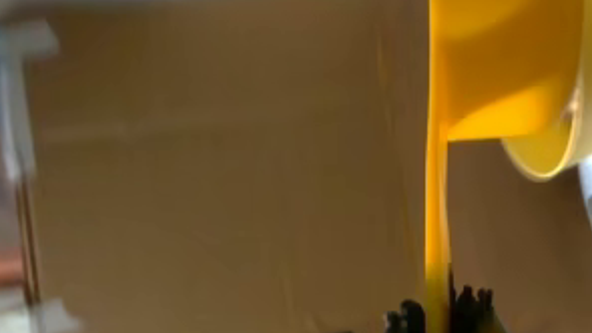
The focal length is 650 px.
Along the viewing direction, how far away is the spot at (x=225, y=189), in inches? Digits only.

43.8

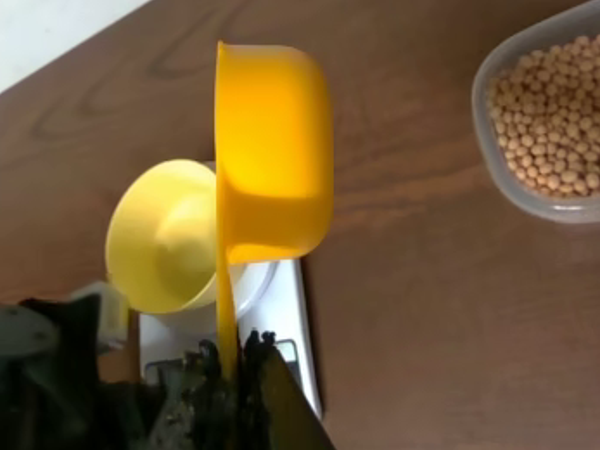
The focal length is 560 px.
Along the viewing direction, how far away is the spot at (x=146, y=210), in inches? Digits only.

17.6

